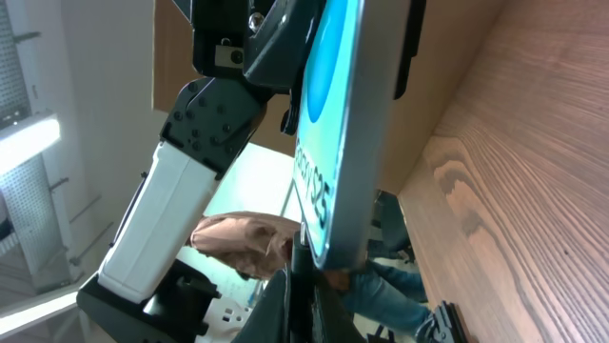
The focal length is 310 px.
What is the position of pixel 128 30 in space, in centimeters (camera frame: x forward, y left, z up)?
(209.7, 118.3, 96.5)

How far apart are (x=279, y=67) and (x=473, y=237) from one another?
500 millimetres

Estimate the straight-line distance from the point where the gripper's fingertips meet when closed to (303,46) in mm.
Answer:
74

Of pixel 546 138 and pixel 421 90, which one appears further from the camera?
pixel 421 90

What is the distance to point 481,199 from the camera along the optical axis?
50.4 centimetres

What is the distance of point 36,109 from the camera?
1995mm

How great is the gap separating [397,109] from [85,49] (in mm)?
2345

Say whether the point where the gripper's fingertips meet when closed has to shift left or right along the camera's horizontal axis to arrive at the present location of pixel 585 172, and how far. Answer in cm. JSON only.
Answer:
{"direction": "right", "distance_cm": 31.8}

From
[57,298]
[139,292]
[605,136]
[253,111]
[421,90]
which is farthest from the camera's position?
[57,298]

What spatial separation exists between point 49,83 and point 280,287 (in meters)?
2.657

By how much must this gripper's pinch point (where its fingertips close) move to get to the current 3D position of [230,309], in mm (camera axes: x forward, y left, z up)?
(250, 79, -120)

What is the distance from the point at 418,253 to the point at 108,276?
565 millimetres

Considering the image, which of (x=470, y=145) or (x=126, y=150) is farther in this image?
(x=126, y=150)

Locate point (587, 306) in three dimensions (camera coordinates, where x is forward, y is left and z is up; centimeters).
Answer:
(29.9, -27.9, -13.2)

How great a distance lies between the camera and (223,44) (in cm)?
14.0

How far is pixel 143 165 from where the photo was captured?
260.2 cm

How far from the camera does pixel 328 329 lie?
0.060m

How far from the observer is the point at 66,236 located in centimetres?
255.9

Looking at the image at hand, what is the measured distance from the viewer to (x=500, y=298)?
40.3 centimetres

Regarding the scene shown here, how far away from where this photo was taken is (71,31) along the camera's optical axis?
2.083 m

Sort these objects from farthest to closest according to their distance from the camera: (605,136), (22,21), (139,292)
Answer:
(22,21), (605,136), (139,292)

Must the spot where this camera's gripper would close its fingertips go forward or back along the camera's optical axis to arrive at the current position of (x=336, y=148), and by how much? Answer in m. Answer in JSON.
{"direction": "back", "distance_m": 0.040}

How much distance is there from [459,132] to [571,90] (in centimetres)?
24.7

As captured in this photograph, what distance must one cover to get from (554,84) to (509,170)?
13.0 cm

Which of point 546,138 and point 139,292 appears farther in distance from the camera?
point 546,138

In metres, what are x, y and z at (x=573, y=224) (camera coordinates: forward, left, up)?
(0.338, -0.301, -0.059)

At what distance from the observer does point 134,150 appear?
253.9 cm
